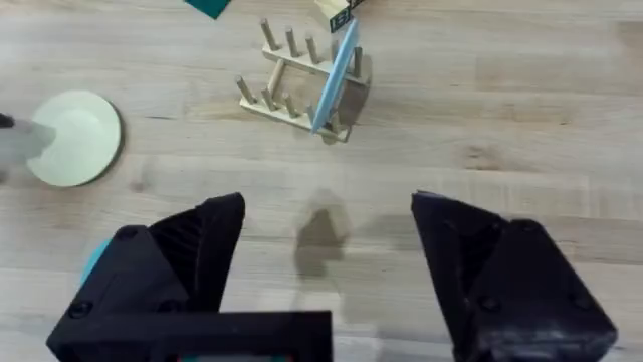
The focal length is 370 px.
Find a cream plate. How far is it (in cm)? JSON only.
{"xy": [76, 116], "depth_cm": 43.8}
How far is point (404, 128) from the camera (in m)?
0.411
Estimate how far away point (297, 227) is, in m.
0.398
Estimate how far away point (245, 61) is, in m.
0.439
